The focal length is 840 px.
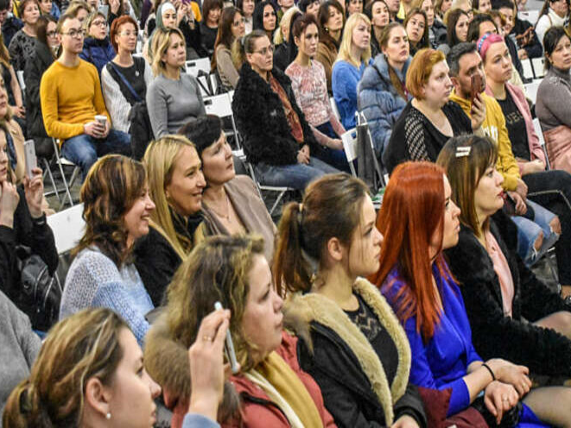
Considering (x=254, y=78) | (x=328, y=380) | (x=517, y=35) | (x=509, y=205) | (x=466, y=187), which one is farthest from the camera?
(x=517, y=35)

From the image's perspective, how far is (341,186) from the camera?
7.45ft

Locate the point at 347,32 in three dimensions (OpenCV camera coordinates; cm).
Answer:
(43, -127, 587)

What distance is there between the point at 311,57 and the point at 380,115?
0.97 meters

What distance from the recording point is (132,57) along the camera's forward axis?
5595 millimetres

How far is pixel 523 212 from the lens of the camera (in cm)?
409

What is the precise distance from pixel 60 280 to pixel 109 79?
2.17m

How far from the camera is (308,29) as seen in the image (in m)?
5.68

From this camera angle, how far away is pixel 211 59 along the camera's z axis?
7.04m

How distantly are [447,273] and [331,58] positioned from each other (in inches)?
157

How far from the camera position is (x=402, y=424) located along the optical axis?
2.19 meters

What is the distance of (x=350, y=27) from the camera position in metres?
5.87

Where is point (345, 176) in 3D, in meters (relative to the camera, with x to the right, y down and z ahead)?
(0.17, -0.10, 2.32)

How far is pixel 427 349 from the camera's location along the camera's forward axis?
2.47m

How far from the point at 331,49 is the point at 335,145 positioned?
1.42 m

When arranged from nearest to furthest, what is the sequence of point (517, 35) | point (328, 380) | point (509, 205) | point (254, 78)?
point (328, 380) < point (509, 205) < point (254, 78) < point (517, 35)

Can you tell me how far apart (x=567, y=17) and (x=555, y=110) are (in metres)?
3.52

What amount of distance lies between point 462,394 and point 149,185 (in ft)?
4.15

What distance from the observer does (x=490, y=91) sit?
473 cm

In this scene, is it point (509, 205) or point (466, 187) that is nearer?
point (466, 187)

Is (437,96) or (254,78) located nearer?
(437,96)

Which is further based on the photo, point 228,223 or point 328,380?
point 228,223

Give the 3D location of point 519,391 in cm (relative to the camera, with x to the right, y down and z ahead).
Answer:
(70, 53, 252)
